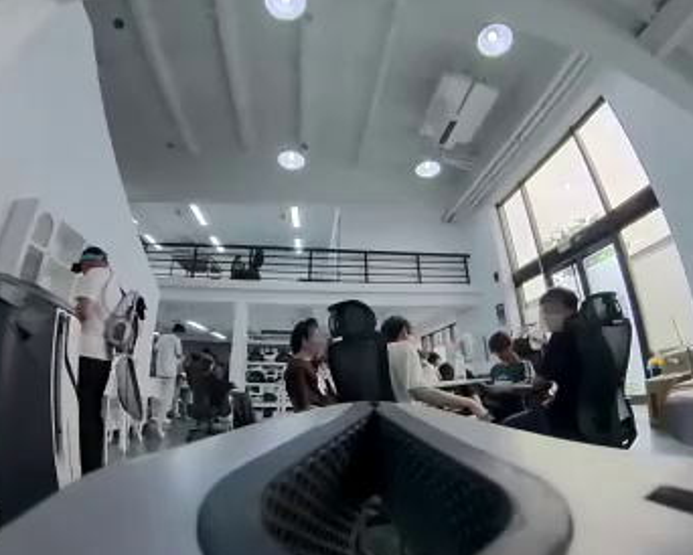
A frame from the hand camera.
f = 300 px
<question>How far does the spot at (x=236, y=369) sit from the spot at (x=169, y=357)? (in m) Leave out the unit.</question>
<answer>1.56</answer>
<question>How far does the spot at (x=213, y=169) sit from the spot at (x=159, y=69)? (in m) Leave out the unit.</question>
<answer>2.67</answer>
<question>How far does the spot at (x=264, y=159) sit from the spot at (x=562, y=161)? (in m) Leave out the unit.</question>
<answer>6.58</answer>
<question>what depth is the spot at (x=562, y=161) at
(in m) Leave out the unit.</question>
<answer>4.63</answer>
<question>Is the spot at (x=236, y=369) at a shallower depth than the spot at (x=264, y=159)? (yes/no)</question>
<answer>Yes.</answer>
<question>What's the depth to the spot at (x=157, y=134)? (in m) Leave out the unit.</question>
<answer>5.97</answer>
